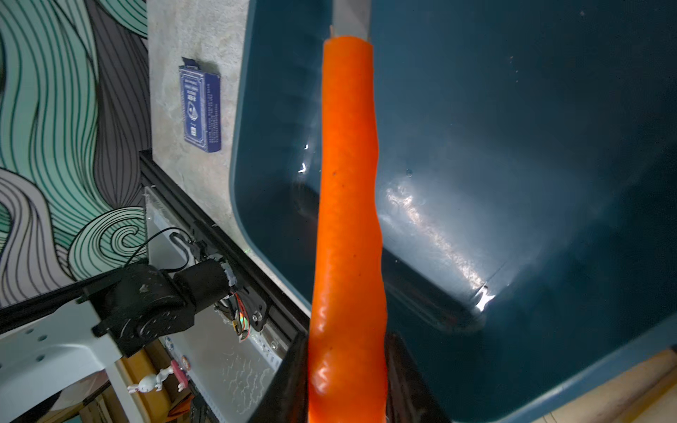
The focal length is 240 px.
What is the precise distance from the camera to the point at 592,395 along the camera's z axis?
0.477ft

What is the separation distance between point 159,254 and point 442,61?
2.075ft

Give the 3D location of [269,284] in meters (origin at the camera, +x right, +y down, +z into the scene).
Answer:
(-0.106, 0.099, 0.337)

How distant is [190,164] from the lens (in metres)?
0.38

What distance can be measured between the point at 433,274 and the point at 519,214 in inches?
2.96

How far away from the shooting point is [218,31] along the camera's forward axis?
10.88 inches

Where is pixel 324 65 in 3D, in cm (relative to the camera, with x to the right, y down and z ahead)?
(-0.7, -4.8, 8.4)

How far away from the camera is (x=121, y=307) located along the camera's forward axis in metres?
0.26

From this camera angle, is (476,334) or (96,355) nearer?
(476,334)

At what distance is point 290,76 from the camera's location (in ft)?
0.64

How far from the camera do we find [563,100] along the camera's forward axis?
135 mm

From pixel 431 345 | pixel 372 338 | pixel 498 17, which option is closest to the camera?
pixel 372 338

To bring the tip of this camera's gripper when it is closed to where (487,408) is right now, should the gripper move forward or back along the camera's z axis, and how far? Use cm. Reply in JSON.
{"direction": "forward", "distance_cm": 3.4}

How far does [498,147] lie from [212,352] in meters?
0.61

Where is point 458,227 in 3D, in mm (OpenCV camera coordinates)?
(86, 13, 180)

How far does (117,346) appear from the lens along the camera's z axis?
25.2 centimetres

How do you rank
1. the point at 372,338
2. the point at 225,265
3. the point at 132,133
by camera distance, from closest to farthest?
the point at 372,338 < the point at 225,265 < the point at 132,133

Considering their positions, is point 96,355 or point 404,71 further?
point 96,355

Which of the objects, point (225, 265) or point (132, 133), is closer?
point (225, 265)

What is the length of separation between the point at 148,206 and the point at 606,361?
2.165ft

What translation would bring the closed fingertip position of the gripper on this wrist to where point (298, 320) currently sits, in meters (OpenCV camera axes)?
(-0.061, 0.087, 0.220)

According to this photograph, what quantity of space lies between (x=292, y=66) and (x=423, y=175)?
0.435ft

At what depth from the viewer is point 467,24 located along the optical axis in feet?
0.49

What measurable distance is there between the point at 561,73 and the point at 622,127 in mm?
40

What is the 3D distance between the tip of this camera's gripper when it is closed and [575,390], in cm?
10.2

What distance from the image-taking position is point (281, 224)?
0.688 feet

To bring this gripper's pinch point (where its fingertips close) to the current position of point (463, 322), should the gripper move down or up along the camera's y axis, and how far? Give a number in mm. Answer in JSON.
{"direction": "down", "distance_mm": 29}
